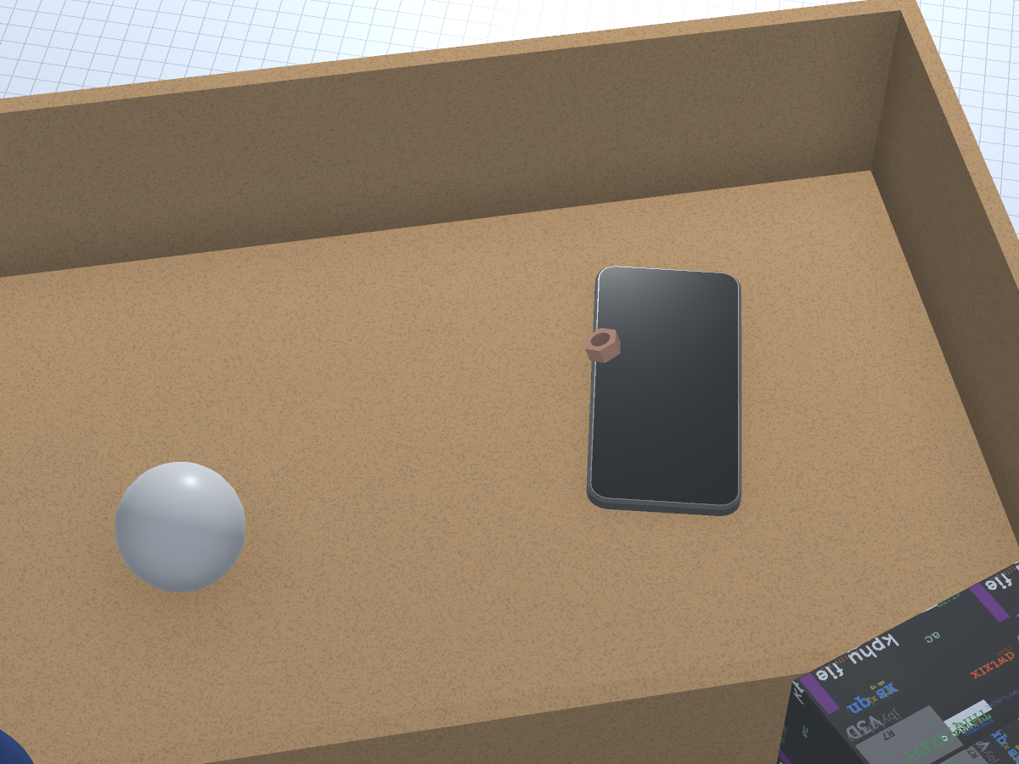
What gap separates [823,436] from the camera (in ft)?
4.897

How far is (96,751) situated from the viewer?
1.356 m

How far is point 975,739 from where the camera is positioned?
1126mm

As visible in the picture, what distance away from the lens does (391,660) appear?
1394 mm

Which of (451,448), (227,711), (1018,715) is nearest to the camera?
(1018,715)

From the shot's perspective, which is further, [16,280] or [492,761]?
[16,280]

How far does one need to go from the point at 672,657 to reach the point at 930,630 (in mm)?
261

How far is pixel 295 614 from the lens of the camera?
1410 millimetres

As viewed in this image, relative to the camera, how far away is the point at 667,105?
154.5 centimetres

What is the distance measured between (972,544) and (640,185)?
0.276 metres

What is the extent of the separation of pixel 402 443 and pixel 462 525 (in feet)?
0.194

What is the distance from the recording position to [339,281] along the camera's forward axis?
154.8 cm

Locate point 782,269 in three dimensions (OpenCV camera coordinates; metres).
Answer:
(0.143, -0.059, 1.565)

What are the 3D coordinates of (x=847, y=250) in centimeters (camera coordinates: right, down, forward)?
(17.9, -6.9, 157.6)

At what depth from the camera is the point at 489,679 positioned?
1.389 m

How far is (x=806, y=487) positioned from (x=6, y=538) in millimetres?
391

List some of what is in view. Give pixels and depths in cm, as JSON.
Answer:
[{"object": "nut", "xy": [602, 345], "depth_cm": 151.4}, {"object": "phone", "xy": [667, 393], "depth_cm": 149.6}]

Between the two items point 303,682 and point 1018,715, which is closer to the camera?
point 1018,715
